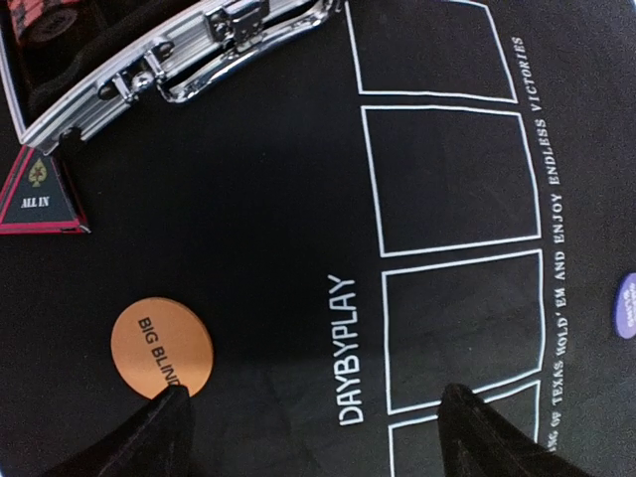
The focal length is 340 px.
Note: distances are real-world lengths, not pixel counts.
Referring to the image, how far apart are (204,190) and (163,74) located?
53mm

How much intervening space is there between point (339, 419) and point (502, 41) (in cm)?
22.9

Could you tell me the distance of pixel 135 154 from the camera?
13.8cm

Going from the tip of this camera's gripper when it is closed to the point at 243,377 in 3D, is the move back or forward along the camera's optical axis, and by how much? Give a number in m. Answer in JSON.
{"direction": "forward", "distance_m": 0.044}

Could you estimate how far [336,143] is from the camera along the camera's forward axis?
14.7cm

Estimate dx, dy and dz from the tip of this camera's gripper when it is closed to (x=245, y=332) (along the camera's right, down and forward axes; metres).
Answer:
(-0.030, -0.010, 0.045)

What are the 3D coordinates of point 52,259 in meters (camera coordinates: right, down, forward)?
(-0.128, 0.012, 0.130)

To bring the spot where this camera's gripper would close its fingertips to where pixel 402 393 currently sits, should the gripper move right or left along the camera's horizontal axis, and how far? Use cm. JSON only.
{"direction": "right", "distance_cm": 4.1}

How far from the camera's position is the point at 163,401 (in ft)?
0.26

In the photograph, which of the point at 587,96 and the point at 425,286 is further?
the point at 587,96

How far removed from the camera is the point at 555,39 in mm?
169

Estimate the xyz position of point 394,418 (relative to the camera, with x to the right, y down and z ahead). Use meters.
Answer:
(0.038, 0.089, 0.143)

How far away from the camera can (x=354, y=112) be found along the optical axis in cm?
14.9

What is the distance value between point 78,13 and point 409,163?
183 millimetres

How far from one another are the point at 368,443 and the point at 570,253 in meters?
0.15

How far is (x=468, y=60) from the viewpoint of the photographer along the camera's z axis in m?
0.16

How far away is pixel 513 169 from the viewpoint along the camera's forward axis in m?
0.16

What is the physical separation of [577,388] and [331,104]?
225 mm

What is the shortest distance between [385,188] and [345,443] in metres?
0.12

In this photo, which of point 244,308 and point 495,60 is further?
point 495,60

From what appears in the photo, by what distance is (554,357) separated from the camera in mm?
155

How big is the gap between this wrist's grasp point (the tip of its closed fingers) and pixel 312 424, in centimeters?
5.8

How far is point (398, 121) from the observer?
0.15 meters

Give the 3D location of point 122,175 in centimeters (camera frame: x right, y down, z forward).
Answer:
(-8.8, -2.7, 13.6)

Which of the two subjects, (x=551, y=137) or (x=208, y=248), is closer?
(x=208, y=248)
